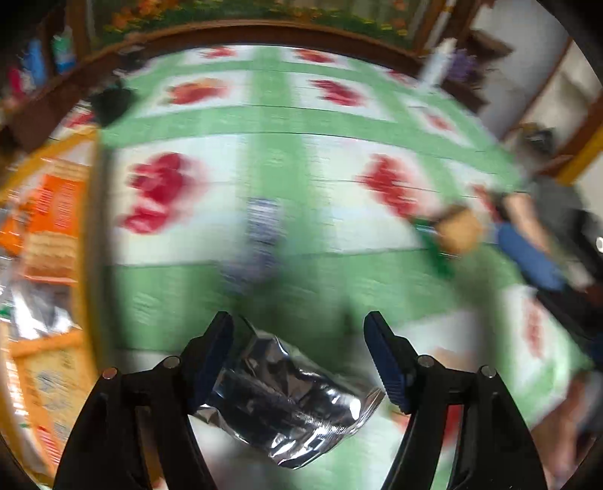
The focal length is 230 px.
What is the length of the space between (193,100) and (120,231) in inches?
7.69

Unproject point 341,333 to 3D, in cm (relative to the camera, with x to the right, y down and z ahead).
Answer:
(2.7, 5.1, 14.2)

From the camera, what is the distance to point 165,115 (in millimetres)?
205

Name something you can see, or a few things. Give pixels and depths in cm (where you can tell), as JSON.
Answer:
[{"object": "yellow-rimmed basket", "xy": [94, 241]}, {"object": "fruit-print tablecloth", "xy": [279, 166], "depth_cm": 19.2}, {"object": "crinkled silver foil snack pouch", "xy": [290, 407], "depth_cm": 9.3}]

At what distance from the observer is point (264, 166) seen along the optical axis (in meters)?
0.189

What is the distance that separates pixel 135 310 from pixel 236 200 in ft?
0.361

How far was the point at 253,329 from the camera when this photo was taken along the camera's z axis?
124 millimetres

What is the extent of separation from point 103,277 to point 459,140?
0.533 meters

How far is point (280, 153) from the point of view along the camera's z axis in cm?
19.9

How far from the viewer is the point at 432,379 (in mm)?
62

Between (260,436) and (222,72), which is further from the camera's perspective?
(222,72)

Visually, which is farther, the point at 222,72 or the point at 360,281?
the point at 222,72

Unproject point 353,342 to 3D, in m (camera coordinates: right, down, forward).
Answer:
(0.035, 0.058, 0.140)

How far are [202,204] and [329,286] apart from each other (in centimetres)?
11.1

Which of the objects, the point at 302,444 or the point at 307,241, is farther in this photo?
the point at 307,241

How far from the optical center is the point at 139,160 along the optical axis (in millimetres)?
171

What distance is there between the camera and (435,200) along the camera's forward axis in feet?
0.711

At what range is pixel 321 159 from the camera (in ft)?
0.673
